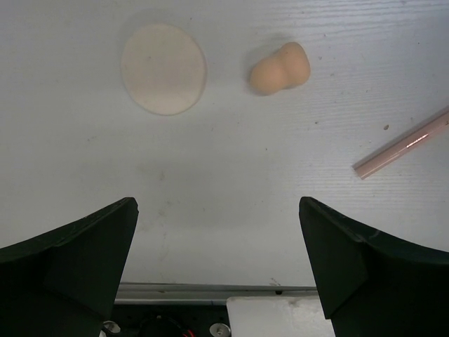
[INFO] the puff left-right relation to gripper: left
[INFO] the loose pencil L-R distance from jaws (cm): right by 19.1
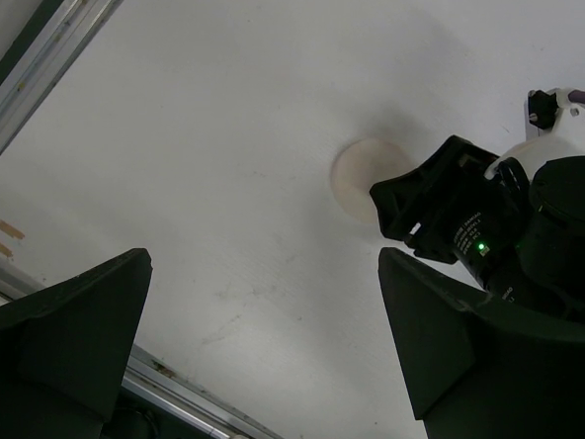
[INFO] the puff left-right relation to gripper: right
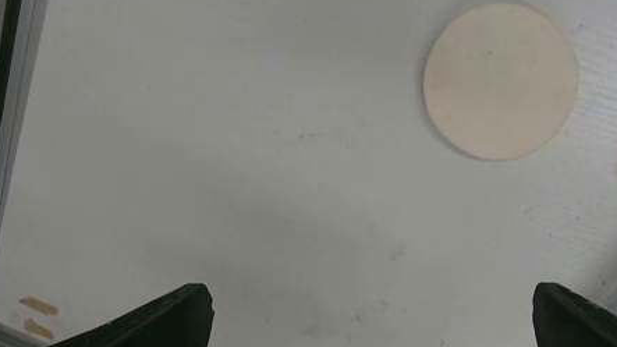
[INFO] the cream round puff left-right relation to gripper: right
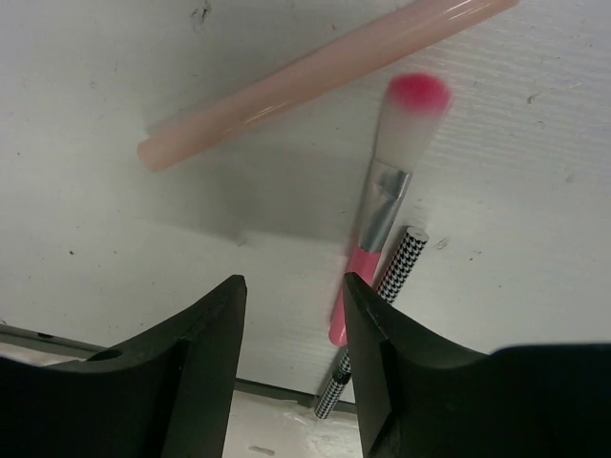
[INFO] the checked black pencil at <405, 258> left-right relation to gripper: right
